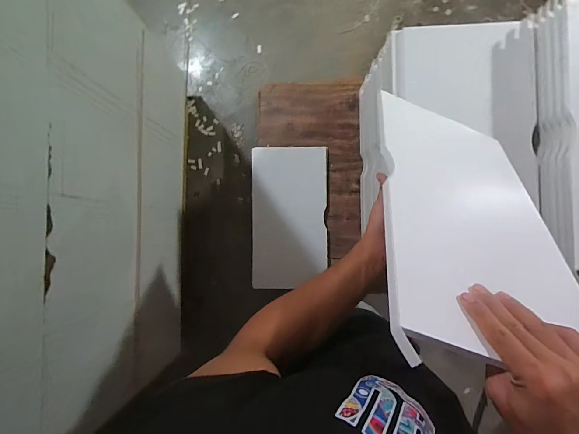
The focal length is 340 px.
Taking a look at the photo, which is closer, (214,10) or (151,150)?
(151,150)

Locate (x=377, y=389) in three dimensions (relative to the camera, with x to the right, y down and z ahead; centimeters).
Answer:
(8.4, 16.4, 32.1)

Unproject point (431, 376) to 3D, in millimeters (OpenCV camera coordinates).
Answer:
(207, 233, 490)

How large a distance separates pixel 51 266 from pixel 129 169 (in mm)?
391

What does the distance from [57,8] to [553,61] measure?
112.6 centimetres

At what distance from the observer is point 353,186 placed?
4.356 feet

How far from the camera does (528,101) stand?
2.565 feet

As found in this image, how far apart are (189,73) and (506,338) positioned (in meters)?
1.577

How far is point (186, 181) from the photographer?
1463 mm

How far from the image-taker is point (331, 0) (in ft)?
4.924

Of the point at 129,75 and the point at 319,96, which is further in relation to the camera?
the point at 319,96

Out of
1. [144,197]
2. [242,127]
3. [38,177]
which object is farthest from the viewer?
[242,127]

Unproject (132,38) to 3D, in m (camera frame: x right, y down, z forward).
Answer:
(-0.486, -0.551, 1.037)

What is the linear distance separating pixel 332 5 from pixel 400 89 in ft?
3.085

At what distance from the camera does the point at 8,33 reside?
2.094 feet

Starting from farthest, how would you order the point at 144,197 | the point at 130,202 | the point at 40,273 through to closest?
the point at 144,197
the point at 130,202
the point at 40,273

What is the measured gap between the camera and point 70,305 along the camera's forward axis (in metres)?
0.775

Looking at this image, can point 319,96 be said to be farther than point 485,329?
Yes

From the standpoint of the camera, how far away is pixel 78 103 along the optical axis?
825 millimetres

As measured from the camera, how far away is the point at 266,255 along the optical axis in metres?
1.303

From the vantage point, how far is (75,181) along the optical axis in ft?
2.558

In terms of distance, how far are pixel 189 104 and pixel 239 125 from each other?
243 millimetres

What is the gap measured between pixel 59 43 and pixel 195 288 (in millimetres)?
973
